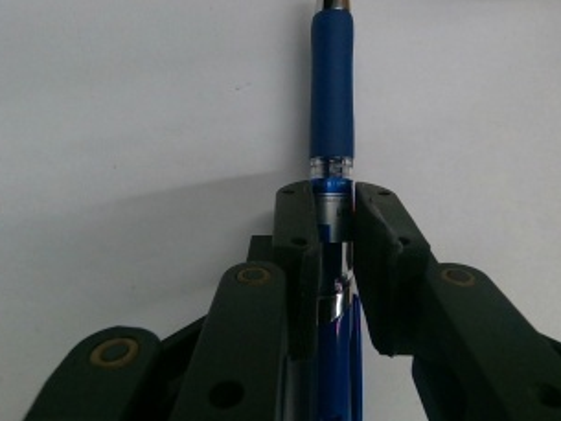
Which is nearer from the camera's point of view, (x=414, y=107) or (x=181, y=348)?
(x=181, y=348)

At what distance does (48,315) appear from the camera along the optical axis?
0.097 meters

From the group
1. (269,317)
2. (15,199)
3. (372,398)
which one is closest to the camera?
(269,317)

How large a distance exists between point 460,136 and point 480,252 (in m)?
0.041

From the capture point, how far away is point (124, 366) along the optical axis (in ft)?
0.185

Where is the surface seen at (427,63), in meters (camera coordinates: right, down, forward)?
(0.049, -0.049, 0.129)

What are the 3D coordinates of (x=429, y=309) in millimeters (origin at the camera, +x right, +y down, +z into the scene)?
(26, 18, 69)

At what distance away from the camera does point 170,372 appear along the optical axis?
6.6cm

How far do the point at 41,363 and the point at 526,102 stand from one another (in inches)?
6.76

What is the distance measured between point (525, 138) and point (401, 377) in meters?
0.096

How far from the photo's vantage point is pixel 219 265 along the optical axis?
108mm

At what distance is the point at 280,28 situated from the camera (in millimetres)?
115

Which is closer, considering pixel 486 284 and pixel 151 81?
pixel 486 284

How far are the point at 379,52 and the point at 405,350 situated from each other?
3.57 inches

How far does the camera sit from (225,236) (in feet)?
0.357

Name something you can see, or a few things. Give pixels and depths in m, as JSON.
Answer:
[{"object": "blue pen", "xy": [332, 94], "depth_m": 0.091}]

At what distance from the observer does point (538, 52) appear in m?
0.144

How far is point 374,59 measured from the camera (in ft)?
0.405
